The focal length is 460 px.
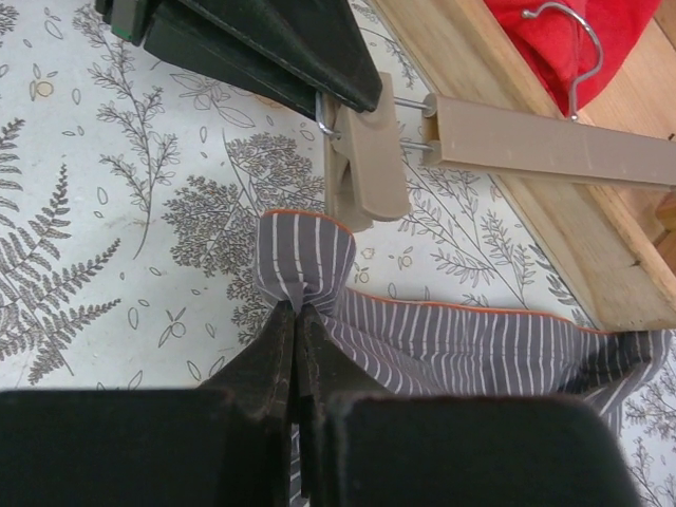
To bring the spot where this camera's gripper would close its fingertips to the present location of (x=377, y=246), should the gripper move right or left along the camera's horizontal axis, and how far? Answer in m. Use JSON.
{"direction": "right", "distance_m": 0.035}

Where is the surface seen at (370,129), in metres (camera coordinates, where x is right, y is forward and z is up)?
(0.011, 0.161, 0.043)

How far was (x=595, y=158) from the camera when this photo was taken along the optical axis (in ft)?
0.726

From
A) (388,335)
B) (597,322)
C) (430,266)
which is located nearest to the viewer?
(388,335)

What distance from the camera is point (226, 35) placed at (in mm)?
154

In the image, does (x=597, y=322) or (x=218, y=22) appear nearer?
(x=218, y=22)

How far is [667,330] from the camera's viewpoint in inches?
10.52

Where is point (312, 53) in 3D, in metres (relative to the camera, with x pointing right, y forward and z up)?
(-0.009, 0.146, 0.063)

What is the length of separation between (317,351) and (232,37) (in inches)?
4.51

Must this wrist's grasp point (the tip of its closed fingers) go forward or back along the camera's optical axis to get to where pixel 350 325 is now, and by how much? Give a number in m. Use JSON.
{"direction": "forward", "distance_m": 0.085}

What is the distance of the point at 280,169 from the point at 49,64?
0.124 m

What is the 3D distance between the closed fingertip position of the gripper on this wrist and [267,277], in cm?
1.5

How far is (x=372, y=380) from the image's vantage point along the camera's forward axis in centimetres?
8.3

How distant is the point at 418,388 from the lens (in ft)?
0.759

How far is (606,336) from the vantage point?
0.969ft

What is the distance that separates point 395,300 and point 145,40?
0.539 ft

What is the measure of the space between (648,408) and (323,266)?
27.3 cm

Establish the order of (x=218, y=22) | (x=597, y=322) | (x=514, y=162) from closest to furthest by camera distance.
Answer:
(x=218, y=22), (x=514, y=162), (x=597, y=322)

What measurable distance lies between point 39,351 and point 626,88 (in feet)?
1.360

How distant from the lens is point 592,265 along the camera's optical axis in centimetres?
27.8

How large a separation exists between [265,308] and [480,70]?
17.5 cm

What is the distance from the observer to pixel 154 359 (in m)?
0.204

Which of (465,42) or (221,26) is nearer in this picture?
(221,26)

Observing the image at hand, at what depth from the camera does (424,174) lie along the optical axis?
0.280 meters

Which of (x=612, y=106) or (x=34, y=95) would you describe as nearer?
(x=34, y=95)

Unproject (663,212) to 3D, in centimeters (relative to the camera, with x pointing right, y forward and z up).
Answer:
(22.4, 33.5, 2.8)

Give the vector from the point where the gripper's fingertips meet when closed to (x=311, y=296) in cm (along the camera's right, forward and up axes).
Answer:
(0.5, 0.2, 0.5)
